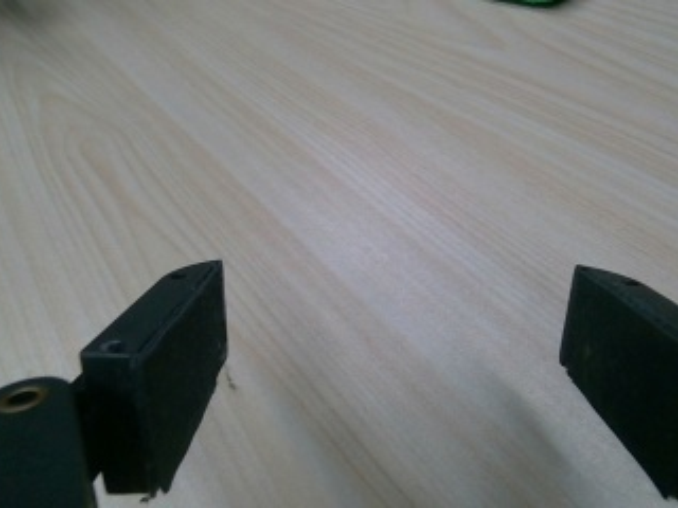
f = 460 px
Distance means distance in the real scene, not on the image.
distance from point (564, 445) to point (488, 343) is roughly 30 mm
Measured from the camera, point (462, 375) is 122 mm away.
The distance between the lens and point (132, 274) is 158 mm.
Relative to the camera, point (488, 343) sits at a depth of 126 mm.
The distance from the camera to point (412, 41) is 216 mm.
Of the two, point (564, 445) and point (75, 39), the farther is point (75, 39).
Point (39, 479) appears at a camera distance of 47 mm.
